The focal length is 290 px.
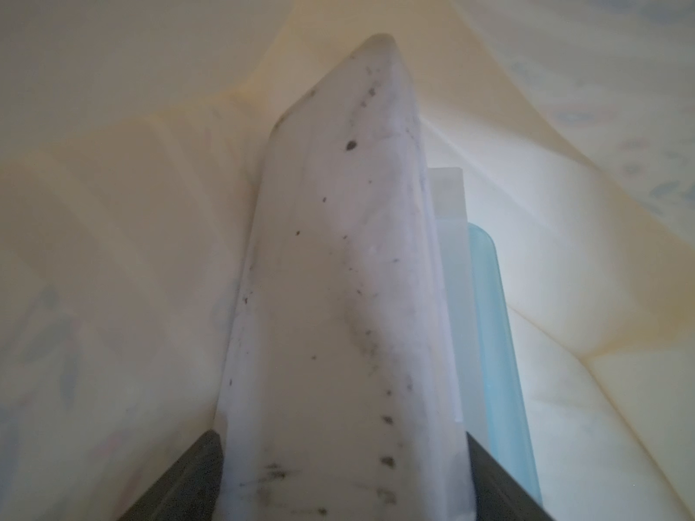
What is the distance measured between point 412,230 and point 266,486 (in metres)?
0.075

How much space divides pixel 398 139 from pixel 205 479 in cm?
10.9

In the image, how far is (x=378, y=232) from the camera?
0.087 metres

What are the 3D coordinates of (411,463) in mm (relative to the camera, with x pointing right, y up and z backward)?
(14, -41, -62)

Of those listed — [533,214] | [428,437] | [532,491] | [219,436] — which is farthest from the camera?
[533,214]

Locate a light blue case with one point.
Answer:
[495,337]

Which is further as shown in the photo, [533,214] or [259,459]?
[533,214]

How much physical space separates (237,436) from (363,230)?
70mm

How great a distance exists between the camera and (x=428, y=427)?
0.212 ft

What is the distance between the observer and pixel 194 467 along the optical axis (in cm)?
7.1

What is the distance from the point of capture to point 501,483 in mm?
68

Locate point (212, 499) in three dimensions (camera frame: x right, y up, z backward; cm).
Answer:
(-3.9, -6.4, -7.9)

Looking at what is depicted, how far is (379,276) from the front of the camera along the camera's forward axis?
8.2cm

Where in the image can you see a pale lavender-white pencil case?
(332, 294)

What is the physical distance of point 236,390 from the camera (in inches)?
3.68

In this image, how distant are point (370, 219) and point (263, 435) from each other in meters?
0.066

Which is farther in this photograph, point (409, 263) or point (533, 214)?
point (533, 214)

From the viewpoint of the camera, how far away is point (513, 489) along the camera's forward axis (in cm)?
6.6

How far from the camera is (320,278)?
0.302 feet
